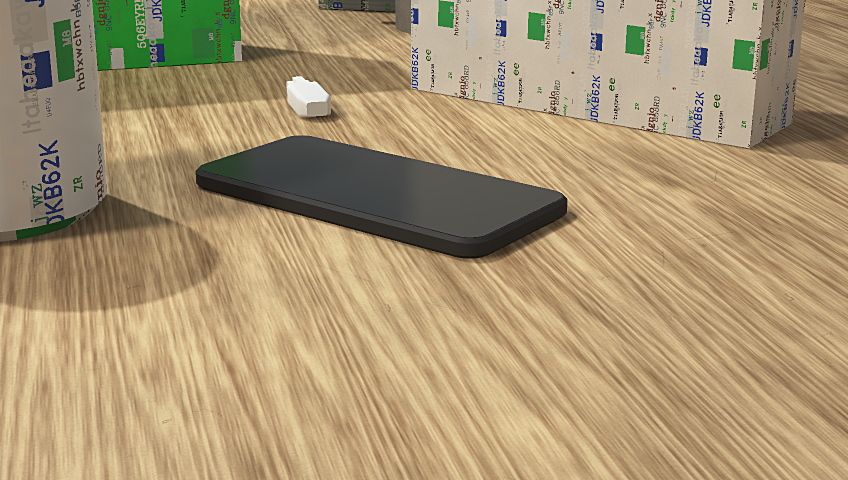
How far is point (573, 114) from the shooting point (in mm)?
680

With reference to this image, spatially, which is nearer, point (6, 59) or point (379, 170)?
point (6, 59)

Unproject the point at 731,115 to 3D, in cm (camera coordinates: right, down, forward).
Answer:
(14.6, -5.9, 63.1)

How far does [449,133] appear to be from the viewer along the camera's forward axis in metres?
0.654

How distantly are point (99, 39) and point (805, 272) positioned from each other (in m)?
0.450

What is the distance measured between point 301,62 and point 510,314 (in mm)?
390

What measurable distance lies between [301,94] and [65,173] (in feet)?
0.622

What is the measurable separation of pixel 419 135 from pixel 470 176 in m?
0.095

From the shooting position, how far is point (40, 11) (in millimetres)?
484

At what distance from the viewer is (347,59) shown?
2.646 ft

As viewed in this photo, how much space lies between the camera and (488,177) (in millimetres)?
560

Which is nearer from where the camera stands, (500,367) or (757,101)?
(500,367)

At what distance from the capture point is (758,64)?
2.024ft

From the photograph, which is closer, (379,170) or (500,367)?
(500,367)

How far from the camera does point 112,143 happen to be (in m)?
0.633

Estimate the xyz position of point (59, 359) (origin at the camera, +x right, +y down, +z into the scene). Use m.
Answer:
(-0.112, 0.037, 0.410)

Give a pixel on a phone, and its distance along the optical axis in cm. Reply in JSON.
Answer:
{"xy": [385, 194], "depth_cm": 53.8}

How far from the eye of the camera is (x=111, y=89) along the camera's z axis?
732 mm
